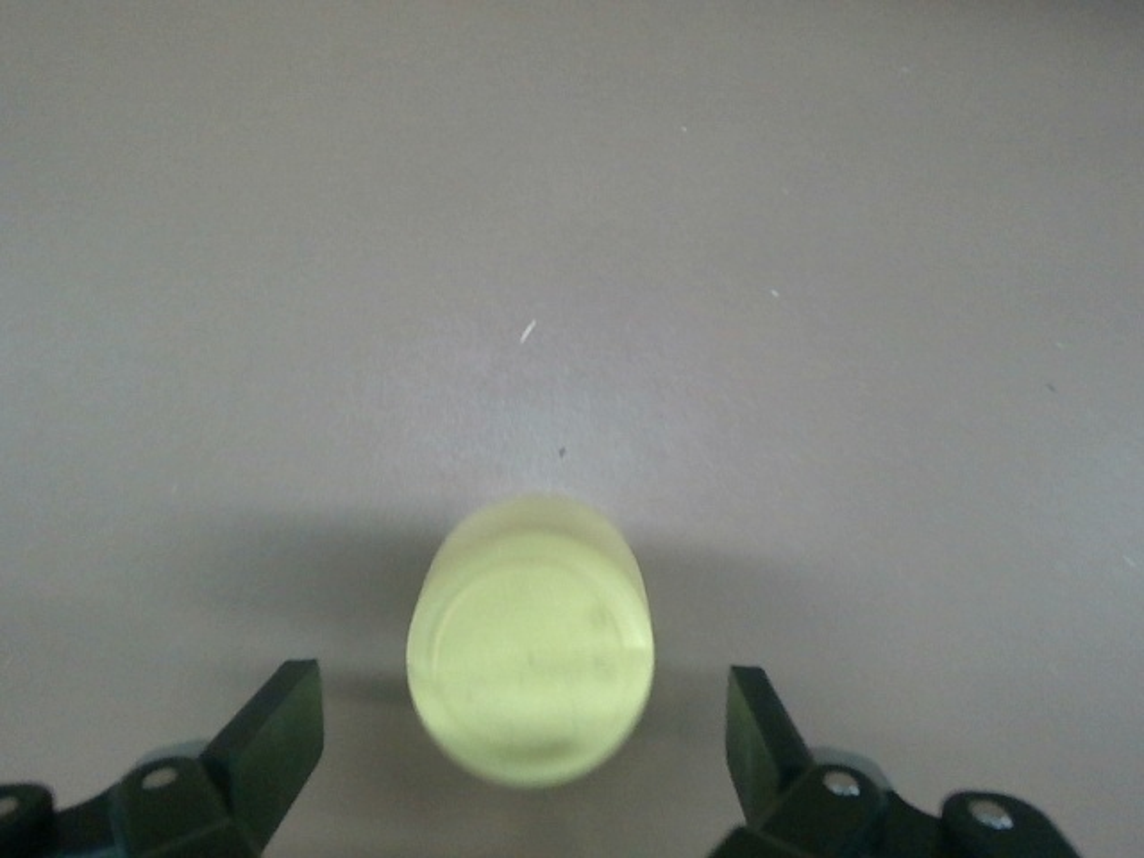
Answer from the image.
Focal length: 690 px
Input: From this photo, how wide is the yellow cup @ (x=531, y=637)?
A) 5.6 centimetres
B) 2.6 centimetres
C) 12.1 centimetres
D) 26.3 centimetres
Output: A
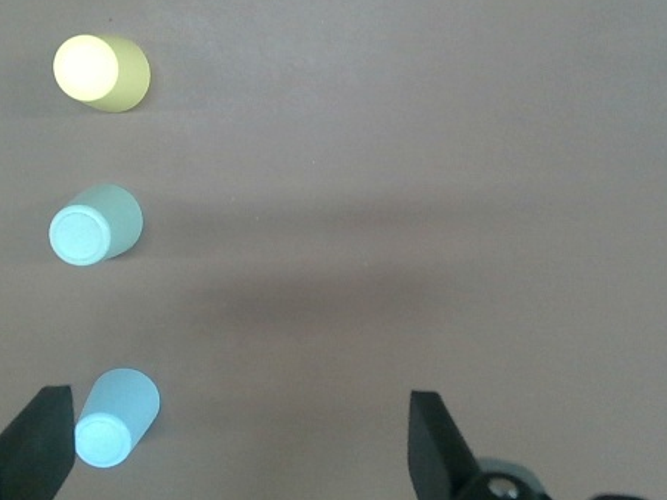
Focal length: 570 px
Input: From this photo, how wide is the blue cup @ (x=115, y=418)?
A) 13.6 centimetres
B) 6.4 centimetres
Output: B
